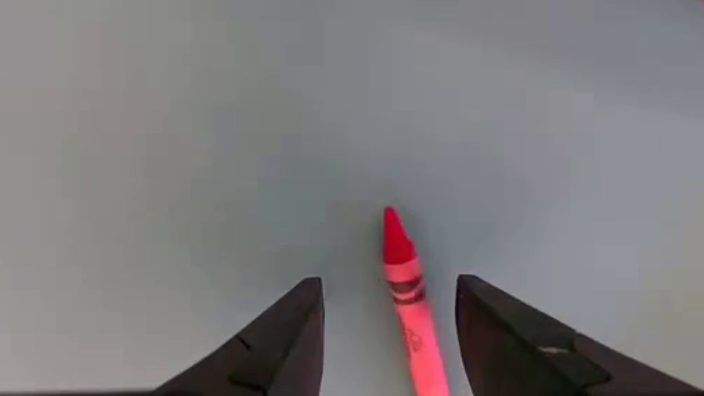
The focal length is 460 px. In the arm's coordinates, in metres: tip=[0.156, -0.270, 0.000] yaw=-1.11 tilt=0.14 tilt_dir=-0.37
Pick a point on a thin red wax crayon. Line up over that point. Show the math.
Thin red wax crayon: pixel (413, 337)
Spot straight below the gripper: (388, 300)
Error right in the picture ≈ 0.007 m
Error up in the picture ≈ -0.011 m
Picture right, in the arm's axes = (cos(yaw), sin(yaw)) = (cos(-1.11), sin(-1.11)) = (0.445, -0.896)
Picture up, in the arm's axes = (-sin(yaw), cos(yaw)) = (0.896, 0.445)
Move = error right × picture right + error up × picture up = 0.007 × (0.445, -0.896) + (-0.011) × (0.896, 0.445) = (-0.007, -0.011) m
Goal = tip + move = (0.156, -0.270) + (-0.007, -0.011) = (0.149, -0.281) m
Length of the move = √((-0.007)² + (-0.011)²) = 0.013 m
Lined up before moving (within 0.02 m)? 0.013 < 0.02, so yes
